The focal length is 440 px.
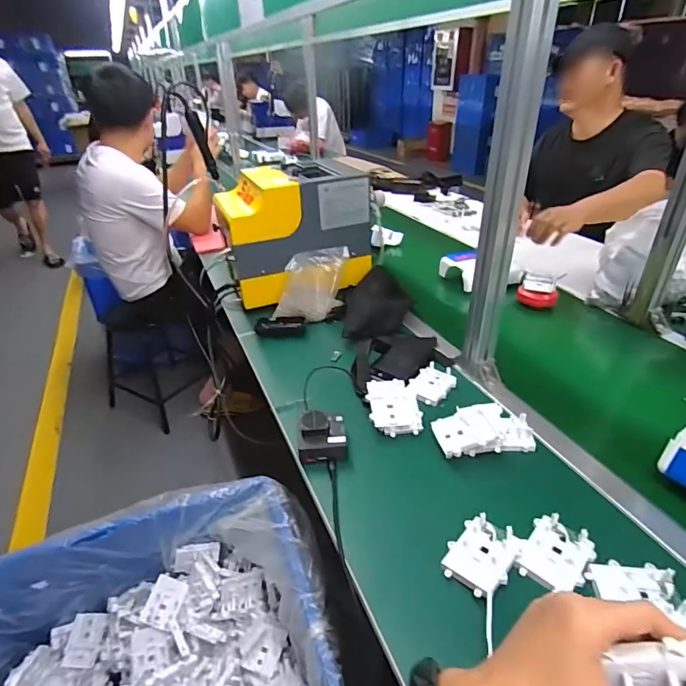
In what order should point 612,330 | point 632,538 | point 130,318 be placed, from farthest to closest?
point 130,318
point 612,330
point 632,538

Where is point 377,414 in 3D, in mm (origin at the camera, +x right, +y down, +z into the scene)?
(54, 111, 680)

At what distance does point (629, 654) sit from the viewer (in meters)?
0.272

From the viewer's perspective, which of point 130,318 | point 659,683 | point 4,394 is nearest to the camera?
point 659,683

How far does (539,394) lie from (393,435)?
566 millimetres

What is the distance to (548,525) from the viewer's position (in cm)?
52.8

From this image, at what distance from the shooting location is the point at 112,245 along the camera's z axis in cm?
142.0

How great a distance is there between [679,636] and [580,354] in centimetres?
84.4

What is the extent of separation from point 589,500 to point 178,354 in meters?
1.837

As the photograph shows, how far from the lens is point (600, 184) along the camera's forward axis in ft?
4.429

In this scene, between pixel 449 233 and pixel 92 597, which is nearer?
pixel 92 597

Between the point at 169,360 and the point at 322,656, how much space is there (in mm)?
1665

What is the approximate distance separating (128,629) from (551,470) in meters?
0.746

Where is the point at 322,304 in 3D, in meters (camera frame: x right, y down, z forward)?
(-0.045, -0.085, 0.973)

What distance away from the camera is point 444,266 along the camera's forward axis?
1139mm

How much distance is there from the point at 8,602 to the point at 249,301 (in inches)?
26.53

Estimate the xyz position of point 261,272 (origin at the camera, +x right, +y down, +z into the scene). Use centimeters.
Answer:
(-18.4, -15.9, 99.7)

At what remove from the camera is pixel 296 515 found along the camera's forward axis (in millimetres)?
733

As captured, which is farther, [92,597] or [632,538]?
[92,597]

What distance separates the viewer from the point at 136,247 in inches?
56.31

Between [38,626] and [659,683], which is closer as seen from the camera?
[659,683]

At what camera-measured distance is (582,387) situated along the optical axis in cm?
101.5

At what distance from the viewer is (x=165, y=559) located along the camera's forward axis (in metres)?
0.810
